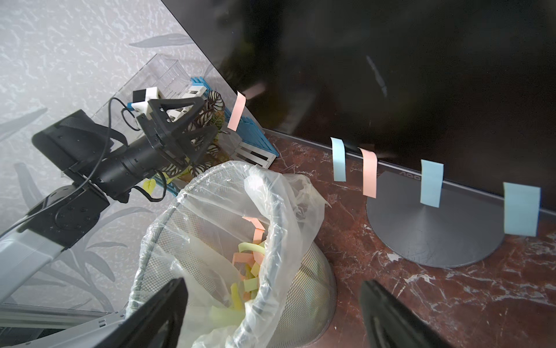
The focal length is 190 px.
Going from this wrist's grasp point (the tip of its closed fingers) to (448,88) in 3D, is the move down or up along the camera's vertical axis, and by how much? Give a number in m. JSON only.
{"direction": "up", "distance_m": 0.107}

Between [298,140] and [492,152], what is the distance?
25.7 centimetres

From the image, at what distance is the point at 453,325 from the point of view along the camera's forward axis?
10.95 inches

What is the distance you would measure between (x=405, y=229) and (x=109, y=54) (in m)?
0.762

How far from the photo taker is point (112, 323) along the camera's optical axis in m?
0.359

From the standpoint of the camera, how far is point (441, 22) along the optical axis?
110mm

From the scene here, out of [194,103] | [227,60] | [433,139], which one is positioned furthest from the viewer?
[194,103]

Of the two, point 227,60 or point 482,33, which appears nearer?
point 482,33

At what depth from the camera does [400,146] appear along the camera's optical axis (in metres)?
0.215

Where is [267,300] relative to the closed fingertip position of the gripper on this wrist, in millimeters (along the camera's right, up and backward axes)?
(-4, -47, -68)

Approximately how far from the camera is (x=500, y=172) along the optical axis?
6.42 inches

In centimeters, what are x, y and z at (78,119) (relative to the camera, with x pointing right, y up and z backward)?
(-26.5, 7.1, -26.8)

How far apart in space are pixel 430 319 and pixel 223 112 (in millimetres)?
581

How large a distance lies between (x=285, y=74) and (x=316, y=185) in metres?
0.334

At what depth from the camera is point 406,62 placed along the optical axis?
0.139 m

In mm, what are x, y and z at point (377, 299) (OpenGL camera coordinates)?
(43, -47, -80)

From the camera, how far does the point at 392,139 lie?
21.2 cm

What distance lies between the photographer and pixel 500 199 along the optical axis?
182mm

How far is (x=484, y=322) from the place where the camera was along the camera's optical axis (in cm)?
26.6

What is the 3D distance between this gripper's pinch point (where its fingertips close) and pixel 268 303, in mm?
84

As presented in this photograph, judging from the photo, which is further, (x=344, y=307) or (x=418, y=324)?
(x=344, y=307)

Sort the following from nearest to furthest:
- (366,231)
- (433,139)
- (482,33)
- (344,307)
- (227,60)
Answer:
1. (482,33)
2. (433,139)
3. (227,60)
4. (344,307)
5. (366,231)

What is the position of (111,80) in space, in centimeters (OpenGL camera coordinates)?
(-41.4, 22.9, -50.5)

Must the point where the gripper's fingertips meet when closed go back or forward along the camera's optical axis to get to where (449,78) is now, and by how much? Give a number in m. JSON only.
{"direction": "forward", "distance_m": 0.036}

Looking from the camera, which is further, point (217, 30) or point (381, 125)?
point (217, 30)

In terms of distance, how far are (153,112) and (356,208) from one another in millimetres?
424

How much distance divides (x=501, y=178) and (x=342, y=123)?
14.8 centimetres
